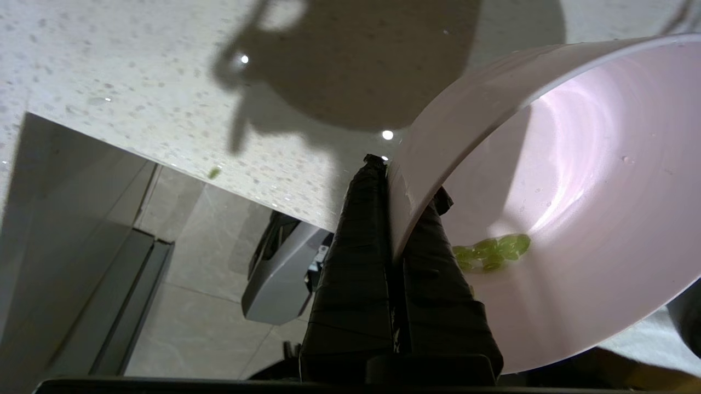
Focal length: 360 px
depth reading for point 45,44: 18.6 cm.
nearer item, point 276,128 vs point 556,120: Point 556,120.
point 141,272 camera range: 104.4 cm.
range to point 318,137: 23.7 cm.
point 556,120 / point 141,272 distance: 116.5 cm.
